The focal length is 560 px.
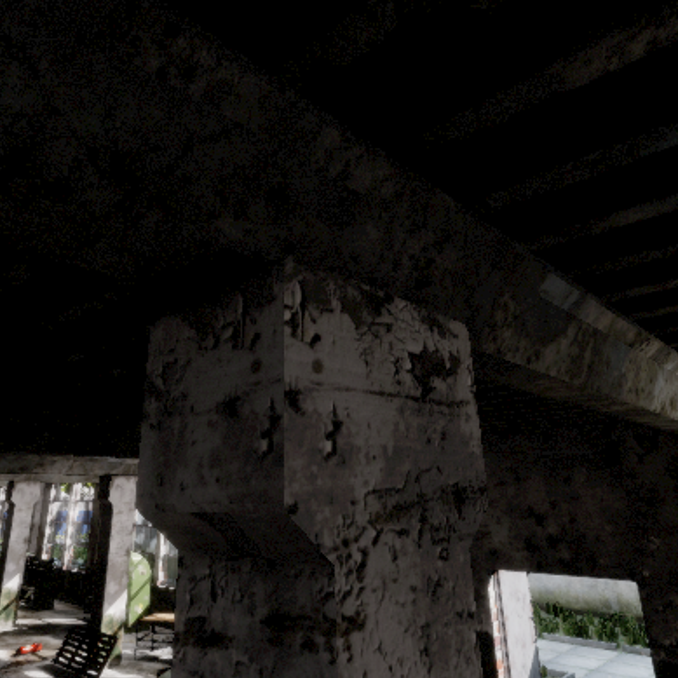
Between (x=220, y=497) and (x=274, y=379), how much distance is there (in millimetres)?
286

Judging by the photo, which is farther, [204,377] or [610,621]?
[610,621]

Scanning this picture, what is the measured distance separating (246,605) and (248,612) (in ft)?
0.05

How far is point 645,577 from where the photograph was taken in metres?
9.00

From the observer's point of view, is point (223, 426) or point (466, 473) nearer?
point (223, 426)

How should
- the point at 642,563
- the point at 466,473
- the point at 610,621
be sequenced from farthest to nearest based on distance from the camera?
the point at 610,621 → the point at 642,563 → the point at 466,473

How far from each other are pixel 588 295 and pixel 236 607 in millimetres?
2166

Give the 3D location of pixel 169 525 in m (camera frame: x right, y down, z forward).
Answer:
(-0.42, 0.46, 1.41)

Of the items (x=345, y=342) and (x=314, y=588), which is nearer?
(x=314, y=588)

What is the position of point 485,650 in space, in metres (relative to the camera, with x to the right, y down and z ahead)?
(2.46, 5.33, 10.34)

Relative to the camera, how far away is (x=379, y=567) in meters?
1.27

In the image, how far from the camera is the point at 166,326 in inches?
59.0

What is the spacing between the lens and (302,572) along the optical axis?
1220 mm

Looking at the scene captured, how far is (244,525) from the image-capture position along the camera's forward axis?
122 centimetres

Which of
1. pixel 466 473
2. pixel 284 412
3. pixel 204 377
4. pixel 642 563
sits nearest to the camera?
pixel 284 412

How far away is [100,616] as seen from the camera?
41.0 ft

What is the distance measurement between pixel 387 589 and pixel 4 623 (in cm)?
1925

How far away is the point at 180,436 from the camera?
1.36 meters

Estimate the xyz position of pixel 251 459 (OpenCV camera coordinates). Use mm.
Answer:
(-185, 249, 1177)

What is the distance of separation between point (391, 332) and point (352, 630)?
69 cm

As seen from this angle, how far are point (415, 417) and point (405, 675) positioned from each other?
56 cm

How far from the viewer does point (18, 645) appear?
1415 centimetres

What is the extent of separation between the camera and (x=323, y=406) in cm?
123
